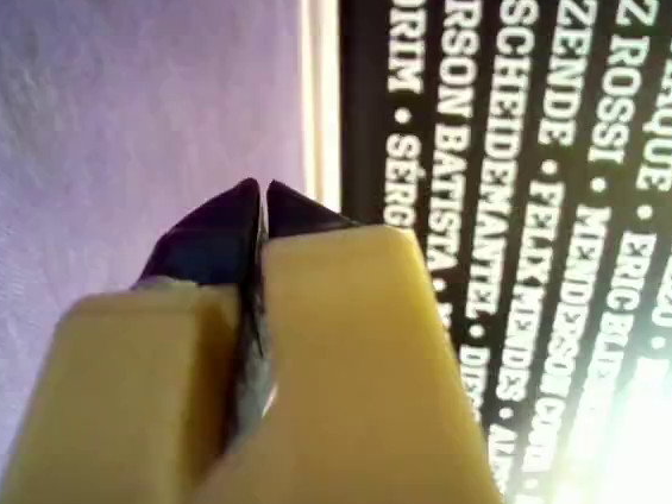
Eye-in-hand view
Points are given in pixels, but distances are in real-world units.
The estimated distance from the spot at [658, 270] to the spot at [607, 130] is 13.6 centimeters.
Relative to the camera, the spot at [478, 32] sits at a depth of 52.2 centimeters.
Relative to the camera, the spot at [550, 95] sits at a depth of 52.7 centimeters.
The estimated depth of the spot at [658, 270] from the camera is 56.4 centimeters.
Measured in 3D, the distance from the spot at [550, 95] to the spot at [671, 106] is 9.1 centimeters.
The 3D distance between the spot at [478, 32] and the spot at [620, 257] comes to 23.1 centimeters.
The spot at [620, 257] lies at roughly 57.0 centimeters from the camera.
